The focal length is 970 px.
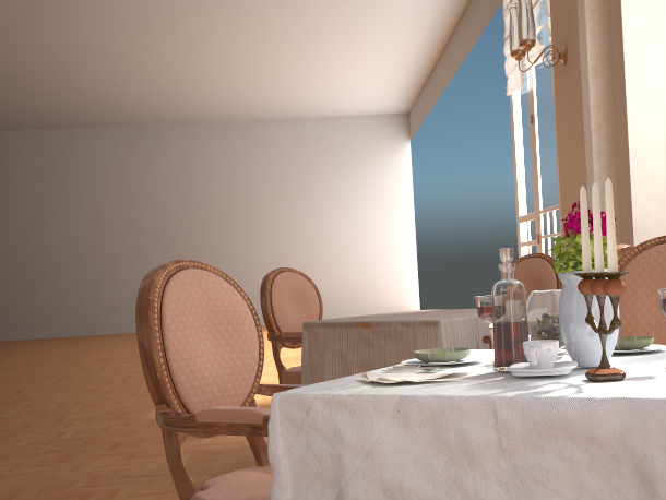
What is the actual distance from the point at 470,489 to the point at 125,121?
1790cm

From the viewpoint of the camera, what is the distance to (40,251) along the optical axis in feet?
62.4

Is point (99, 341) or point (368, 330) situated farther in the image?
point (99, 341)

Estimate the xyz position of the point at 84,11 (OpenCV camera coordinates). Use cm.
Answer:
(-277, -267, 1122)

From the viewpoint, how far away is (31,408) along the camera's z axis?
748 centimetres

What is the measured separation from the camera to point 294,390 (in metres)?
1.68

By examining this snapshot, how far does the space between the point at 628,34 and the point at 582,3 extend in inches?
12.6

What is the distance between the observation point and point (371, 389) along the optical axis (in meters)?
1.62

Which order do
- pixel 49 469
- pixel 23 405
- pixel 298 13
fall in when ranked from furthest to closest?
pixel 298 13
pixel 23 405
pixel 49 469

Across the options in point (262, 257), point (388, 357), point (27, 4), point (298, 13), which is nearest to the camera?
point (388, 357)

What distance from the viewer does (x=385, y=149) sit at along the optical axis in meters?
19.2

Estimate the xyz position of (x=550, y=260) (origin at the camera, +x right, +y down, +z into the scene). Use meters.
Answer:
(1.11, 0.05, 4.89)

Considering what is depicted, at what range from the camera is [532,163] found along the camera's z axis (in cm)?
811

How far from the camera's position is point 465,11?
11.7m

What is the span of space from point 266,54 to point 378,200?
602 cm

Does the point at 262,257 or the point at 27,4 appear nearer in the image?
the point at 27,4

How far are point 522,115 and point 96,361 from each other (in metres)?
6.25

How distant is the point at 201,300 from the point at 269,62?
12293 millimetres

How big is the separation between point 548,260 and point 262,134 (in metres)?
14.6

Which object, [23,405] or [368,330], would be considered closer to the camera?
[368,330]

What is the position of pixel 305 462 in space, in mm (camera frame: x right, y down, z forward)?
(-46, 355, 1610)

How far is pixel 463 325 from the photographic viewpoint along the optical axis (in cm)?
384

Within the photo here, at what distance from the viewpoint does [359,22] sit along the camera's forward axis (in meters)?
12.2
